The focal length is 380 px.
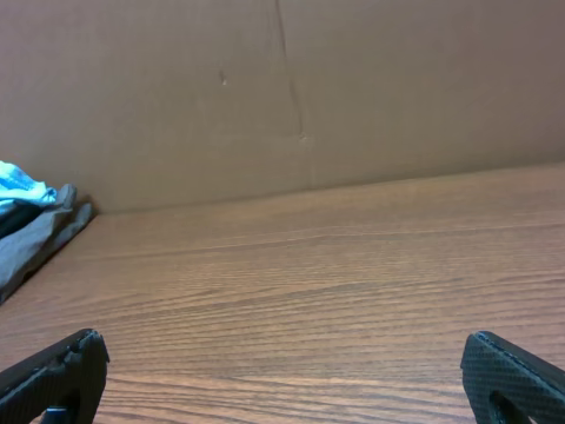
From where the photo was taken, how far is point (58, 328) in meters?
0.446

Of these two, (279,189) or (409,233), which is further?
(279,189)

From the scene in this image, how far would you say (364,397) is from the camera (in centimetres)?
28.4

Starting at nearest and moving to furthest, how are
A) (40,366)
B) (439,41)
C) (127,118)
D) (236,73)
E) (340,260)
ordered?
(40,366), (340,260), (439,41), (236,73), (127,118)

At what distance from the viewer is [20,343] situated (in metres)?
0.433

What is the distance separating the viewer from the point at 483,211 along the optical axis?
1.564ft

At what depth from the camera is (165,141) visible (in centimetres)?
64.4

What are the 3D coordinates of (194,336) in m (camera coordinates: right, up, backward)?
(-0.088, -0.125, -0.384)

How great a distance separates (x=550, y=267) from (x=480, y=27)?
1.040ft

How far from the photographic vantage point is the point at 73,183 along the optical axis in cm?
72.7

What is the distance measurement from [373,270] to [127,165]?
48.3cm

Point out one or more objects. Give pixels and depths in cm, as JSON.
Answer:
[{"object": "brown cardboard wall", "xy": [287, 81], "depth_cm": 55.9}]

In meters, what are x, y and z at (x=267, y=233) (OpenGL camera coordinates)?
(-0.021, -0.031, -0.544)

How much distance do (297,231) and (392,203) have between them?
0.144m

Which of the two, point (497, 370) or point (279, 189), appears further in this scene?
point (279, 189)

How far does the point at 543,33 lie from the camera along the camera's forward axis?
481mm

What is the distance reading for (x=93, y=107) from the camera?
2.077ft

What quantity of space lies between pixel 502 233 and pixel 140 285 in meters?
0.439
